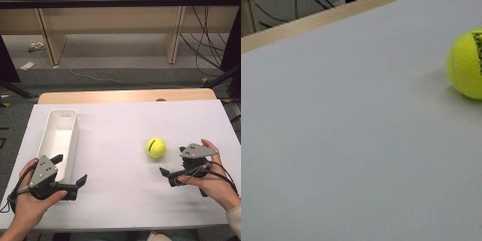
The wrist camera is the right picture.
Operator: How far is the point at [437, 196] from me, looking through this camera in metres? Leave out the unit.
Robot: 0.265
Operator: What's the depth to the point at [317, 61] in metres? Leave out the unit.
Robot: 0.439
Operator: The point at [271, 2] or the point at [479, 230]: which one is farther away from the camera?
Robot: point at [271, 2]
Operator: Given the point at [264, 117] and the point at [441, 182], return the one closer to the camera.
Robot: point at [441, 182]
Operator: Camera distance of the point at [302, 138] in metres? Leave out the unit.
Robot: 0.320
